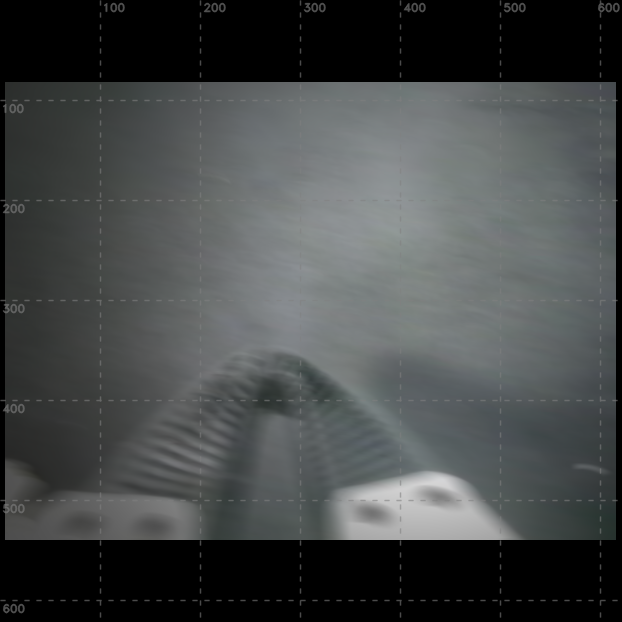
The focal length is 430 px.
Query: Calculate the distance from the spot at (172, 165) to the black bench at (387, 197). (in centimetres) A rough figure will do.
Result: The distance from the spot at (172, 165) to the black bench at (387, 197) is 9 centimeters.
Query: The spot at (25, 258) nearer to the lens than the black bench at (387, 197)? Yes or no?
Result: no
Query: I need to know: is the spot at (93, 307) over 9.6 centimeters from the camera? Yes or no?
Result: yes
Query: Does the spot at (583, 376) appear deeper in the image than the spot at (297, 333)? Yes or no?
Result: no
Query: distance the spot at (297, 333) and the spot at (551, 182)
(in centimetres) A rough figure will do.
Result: Measured point to point, the spot at (297, 333) and the spot at (551, 182) are 10 centimeters apart.
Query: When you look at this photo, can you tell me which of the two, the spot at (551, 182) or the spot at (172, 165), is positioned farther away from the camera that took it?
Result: Checking the spot at (551, 182) against the spot at (172, 165), the farther from the camera turns out to be the spot at (172, 165).
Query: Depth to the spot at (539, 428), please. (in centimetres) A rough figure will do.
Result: Looking through the camera, the spot at (539, 428) is about 13 centimeters away.
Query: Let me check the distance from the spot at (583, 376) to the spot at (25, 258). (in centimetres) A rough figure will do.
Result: The segment joining the spot at (583, 376) and the spot at (25, 258) has a length of 22 centimeters.
